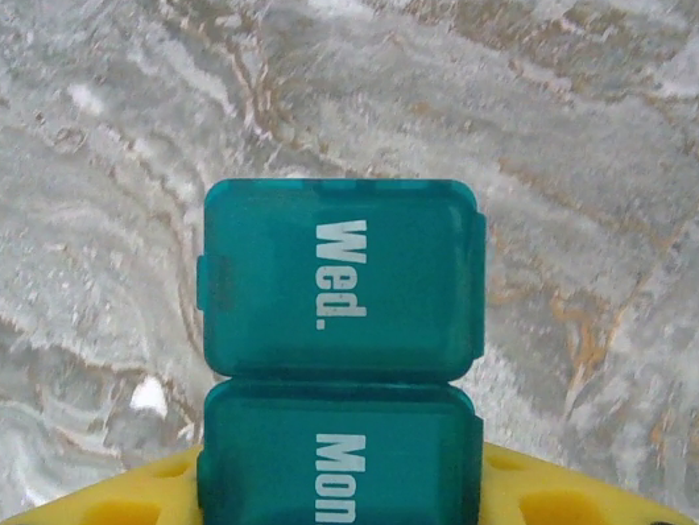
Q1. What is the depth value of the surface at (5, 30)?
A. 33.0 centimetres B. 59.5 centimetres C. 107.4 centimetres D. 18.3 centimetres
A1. A

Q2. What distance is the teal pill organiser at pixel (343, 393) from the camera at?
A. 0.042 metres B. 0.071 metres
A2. B

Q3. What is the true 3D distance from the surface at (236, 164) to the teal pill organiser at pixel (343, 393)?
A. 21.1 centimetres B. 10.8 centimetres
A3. A

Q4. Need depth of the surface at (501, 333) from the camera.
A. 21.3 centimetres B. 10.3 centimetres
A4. A

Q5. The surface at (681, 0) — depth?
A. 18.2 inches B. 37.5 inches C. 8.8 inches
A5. C

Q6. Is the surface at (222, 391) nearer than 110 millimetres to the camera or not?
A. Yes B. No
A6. A

